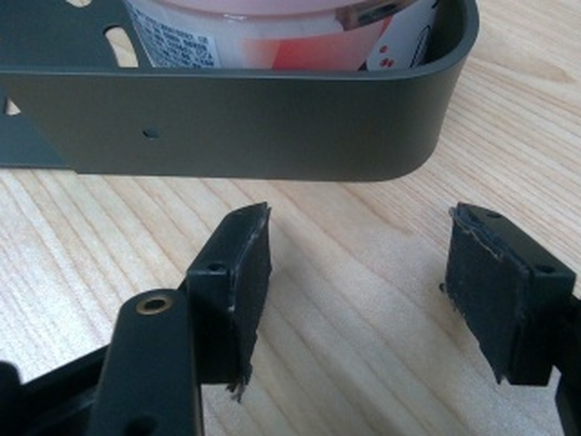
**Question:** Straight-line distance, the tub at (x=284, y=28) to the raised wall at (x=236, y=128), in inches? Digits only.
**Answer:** 1.2

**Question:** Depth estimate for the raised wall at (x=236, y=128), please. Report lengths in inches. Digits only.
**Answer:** 4.2

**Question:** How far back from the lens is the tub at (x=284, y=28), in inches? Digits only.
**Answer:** 3.4

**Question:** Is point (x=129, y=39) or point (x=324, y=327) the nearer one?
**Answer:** point (x=324, y=327)

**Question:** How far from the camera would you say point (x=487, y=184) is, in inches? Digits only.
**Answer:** 4.7

